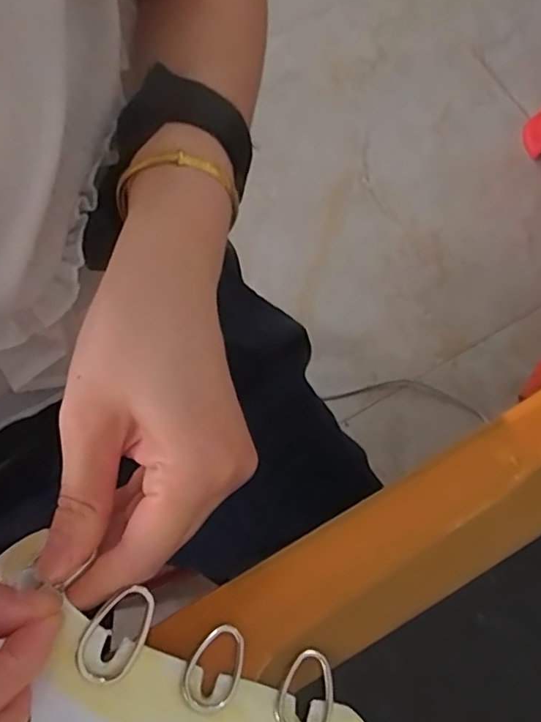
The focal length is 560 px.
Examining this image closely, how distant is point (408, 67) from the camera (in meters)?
1.177

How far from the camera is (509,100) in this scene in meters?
1.181

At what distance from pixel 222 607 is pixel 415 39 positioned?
1296 mm

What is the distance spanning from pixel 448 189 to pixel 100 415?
109.8 cm

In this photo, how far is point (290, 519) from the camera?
1.346ft

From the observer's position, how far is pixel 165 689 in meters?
0.181

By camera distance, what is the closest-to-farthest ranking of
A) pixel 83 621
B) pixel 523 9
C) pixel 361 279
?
pixel 83 621
pixel 361 279
pixel 523 9

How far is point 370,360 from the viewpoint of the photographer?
3.401 feet

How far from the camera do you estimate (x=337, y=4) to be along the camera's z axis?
127.5cm

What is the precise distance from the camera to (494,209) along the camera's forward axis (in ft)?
3.729

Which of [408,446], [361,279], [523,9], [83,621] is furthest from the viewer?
[523,9]

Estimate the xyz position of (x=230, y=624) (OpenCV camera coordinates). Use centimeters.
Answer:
(-1.5, 9.7, 19.7)

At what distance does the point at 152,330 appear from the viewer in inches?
7.80

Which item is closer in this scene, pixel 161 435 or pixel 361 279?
pixel 161 435

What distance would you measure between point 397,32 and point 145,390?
4.146ft

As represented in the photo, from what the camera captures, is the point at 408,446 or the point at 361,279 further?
the point at 361,279

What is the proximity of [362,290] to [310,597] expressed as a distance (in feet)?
2.971

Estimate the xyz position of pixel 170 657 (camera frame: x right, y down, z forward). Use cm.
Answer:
(-3.5, 10.4, 18.6)

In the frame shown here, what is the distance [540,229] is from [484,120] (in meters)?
0.244

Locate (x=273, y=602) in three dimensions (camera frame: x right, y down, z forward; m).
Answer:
(0.001, 0.090, 0.202)

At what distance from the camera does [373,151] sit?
1.167 meters

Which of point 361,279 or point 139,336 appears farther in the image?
point 361,279

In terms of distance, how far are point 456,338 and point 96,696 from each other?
0.963 metres
